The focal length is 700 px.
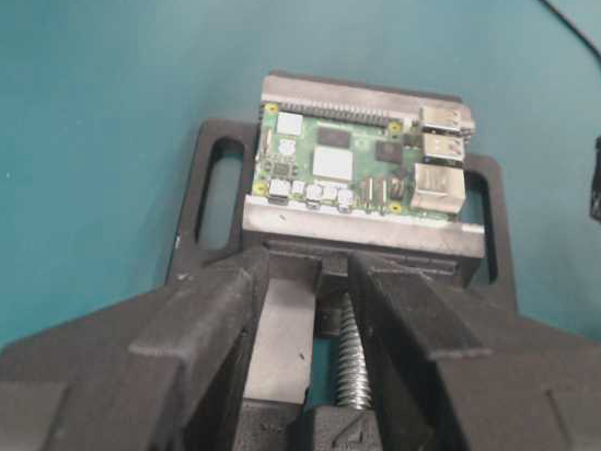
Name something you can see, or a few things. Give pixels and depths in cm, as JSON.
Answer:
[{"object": "PCB", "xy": [347, 162], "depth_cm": 31.3}, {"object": "vise screw", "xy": [349, 355], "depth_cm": 27.2}]

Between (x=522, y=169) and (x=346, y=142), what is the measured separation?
0.136m

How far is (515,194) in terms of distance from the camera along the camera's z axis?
392 mm

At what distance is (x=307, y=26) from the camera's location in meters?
0.446

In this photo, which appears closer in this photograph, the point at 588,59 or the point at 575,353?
the point at 575,353

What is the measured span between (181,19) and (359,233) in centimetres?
21.8

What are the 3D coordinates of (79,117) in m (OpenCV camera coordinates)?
(-0.120, -0.059, 0.378)

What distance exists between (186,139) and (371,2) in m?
0.175

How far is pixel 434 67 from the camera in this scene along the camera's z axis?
17.39 inches

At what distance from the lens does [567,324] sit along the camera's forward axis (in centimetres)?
34.8

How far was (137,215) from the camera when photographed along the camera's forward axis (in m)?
0.348

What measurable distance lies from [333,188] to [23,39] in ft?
0.734

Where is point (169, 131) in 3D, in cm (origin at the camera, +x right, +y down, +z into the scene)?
(-7.2, -5.1, 38.1)

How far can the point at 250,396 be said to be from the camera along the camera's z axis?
10.72 inches

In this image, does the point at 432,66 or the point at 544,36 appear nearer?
the point at 432,66

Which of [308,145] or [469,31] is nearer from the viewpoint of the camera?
[308,145]

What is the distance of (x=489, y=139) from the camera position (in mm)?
414

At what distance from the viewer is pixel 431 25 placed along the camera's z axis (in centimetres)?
46.4
